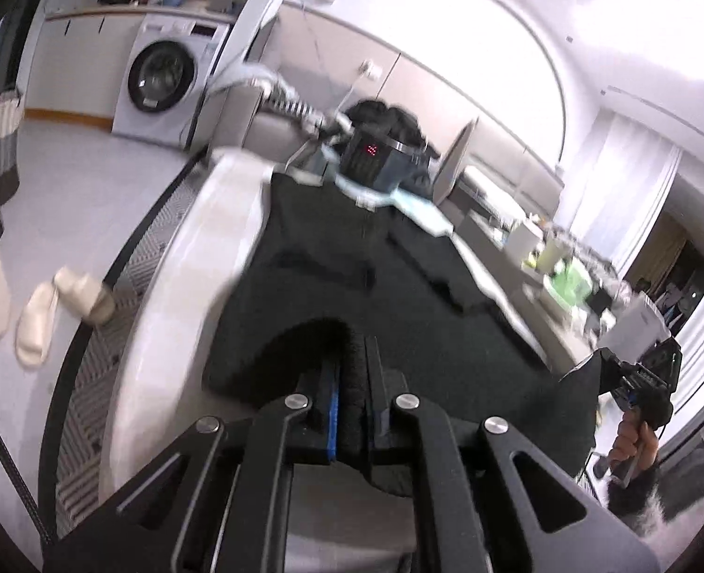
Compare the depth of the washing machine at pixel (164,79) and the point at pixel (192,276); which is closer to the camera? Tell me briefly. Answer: It looks like the point at pixel (192,276) is nearer.
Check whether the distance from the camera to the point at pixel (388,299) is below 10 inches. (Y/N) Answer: N
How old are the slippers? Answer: Can't tell from the photo.
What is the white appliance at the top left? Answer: It is a front-loading washing machine.
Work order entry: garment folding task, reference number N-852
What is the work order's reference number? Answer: The reference number is N-852.
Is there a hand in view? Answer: Yes, there is.
